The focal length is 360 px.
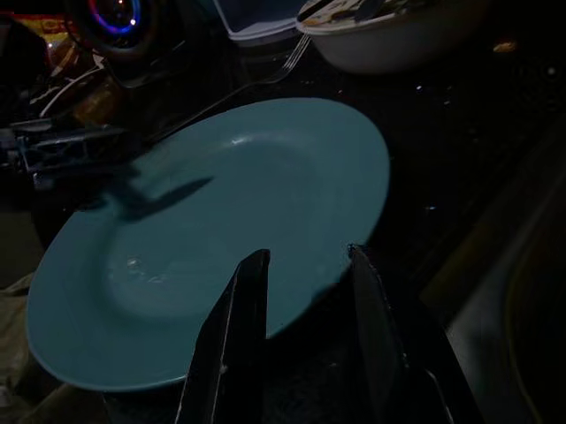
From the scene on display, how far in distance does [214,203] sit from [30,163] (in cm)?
11.1

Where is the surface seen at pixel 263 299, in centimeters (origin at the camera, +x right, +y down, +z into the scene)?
(-0.4, 2.3, 8.6)

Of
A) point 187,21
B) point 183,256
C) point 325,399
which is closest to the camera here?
point 325,399

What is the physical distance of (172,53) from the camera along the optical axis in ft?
1.707

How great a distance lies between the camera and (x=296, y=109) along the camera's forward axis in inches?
8.96

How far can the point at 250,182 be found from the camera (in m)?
0.220

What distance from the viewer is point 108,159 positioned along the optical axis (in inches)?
9.78

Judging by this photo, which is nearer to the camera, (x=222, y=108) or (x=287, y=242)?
(x=287, y=242)

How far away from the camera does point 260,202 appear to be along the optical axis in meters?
0.204

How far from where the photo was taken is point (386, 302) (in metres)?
0.078

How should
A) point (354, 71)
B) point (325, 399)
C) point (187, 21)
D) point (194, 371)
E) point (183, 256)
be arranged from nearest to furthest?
point (194, 371) < point (325, 399) < point (183, 256) < point (354, 71) < point (187, 21)

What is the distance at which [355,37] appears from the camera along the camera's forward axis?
24.7 cm

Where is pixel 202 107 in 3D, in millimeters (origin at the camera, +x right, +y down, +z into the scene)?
(-83, -101, 382)

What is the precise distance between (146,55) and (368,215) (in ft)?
1.569

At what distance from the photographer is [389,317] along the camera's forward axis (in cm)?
7.5

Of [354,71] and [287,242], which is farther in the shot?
[354,71]

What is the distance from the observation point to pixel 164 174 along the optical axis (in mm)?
260

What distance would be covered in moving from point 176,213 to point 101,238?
48 mm

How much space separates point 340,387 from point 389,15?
212 mm

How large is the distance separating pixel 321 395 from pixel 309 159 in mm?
123

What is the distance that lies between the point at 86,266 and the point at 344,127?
0.169 m

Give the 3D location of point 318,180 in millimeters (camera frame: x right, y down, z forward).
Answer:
(21, -12, 191)

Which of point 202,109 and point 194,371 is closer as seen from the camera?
point 194,371
